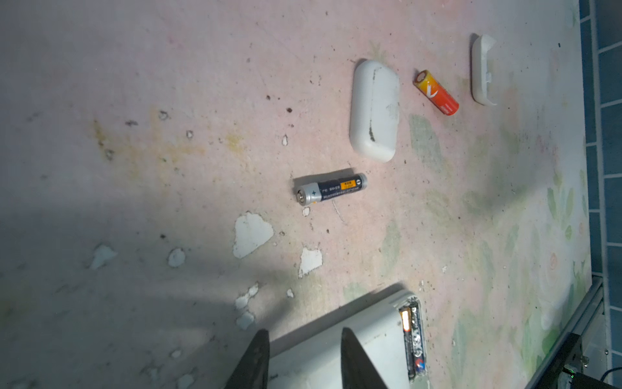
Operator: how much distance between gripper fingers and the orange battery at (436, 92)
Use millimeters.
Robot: 179 millimeters
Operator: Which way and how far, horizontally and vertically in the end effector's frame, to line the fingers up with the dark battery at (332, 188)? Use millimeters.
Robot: right by 17 millimeters, up by 47 millimeters
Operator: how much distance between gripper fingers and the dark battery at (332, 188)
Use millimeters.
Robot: 68 millimeters
